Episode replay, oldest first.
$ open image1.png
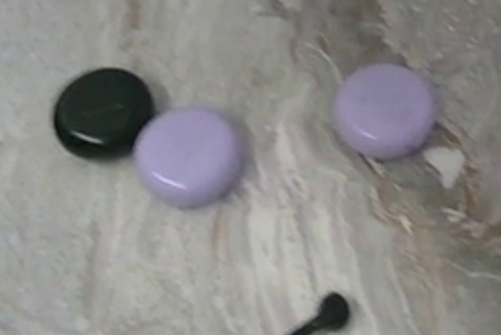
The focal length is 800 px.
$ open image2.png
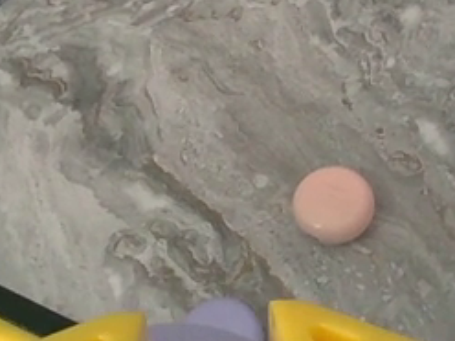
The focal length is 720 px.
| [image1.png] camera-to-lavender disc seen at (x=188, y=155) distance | 36.6 cm |
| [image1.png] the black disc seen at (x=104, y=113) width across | 4.4 cm |
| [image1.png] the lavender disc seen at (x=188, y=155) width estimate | 4.8 cm |
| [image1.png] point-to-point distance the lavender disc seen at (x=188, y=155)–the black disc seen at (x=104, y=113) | 5.0 cm |
